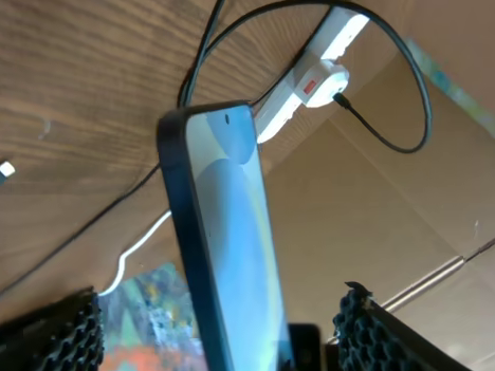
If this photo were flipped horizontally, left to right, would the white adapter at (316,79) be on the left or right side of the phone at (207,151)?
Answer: left
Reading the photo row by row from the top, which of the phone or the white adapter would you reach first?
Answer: the white adapter
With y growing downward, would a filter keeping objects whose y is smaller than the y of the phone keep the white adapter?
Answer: yes
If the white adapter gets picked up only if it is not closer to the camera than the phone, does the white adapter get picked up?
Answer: yes
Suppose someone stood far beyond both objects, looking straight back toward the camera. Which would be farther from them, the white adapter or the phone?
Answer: the phone
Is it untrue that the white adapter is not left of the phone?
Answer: no
